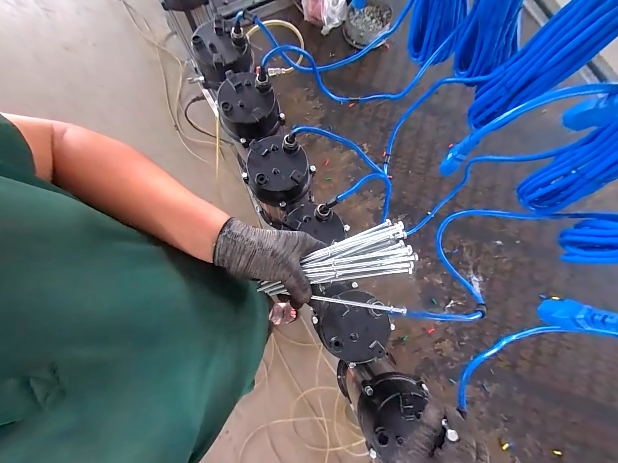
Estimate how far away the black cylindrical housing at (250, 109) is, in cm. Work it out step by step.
Opposite edges: (228, 72), (250, 141)
Actual size: about 14.4 cm
Size in the image = sqrt((250 - 228)^2 + (141 - 72)^2) = 72 px
Focal length: about 260 px
Depth = focal length * actual size / size in the image = 260 * 14.4 / 72 = 52.0 cm
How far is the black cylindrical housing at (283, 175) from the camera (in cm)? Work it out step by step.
Opposite edges: (276, 135), (276, 206)
Actual size: about 13.3 cm
Size in the image = 206 - 135 = 71 px
Depth = focal length * actual size / size in the image = 260 * 13.3 / 71 = 48.7 cm
